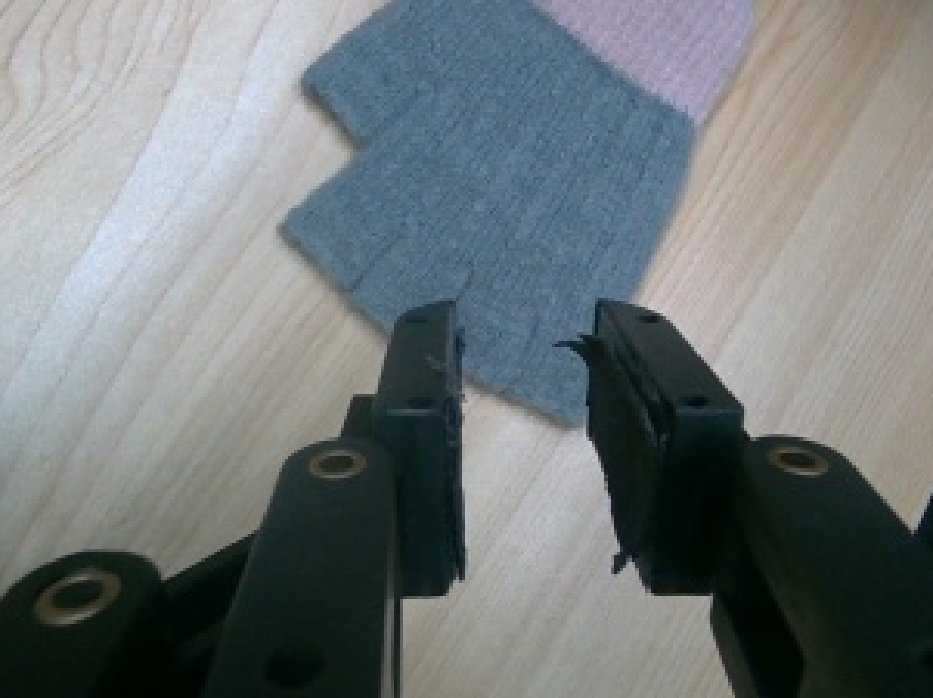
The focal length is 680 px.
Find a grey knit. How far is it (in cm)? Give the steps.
Position in the image: (497, 209)
Opposite edges: (346, 123), (649, 258)
Apparent size = sqrt((649 - 346)^2 + (258 - 123)^2) = 332 px
Actual size: about 9.4 cm
Depth = focal length * actual size / apparent size = 680 * 9.4 / 332 = 19.3 cm
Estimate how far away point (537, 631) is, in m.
0.18
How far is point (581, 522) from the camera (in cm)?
18.4
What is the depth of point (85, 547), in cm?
15.7
